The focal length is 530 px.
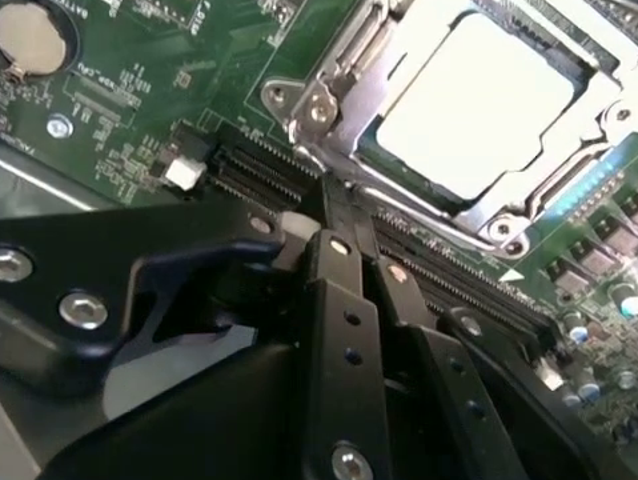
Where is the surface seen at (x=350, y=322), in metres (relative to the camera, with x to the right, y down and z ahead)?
(0.006, 0.015, 0.095)

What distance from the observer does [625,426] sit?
0.753 feet

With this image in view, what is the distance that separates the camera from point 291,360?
0.278ft

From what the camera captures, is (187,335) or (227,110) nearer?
(187,335)

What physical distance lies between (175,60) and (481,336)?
0.362ft

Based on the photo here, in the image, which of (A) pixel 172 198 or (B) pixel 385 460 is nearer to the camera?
(B) pixel 385 460

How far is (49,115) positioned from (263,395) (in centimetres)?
12.8

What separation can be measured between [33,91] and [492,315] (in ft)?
0.561

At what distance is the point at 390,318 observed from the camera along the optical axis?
108 millimetres

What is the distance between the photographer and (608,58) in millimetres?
144

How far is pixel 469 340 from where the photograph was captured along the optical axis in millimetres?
112

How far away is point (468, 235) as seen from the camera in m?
0.176

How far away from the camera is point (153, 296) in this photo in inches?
3.58

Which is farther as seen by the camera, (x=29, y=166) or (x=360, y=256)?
(x=29, y=166)

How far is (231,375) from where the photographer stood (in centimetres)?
7.7

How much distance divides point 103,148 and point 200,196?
3.5cm

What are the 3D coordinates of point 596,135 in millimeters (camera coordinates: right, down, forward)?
(80, -30, 155)
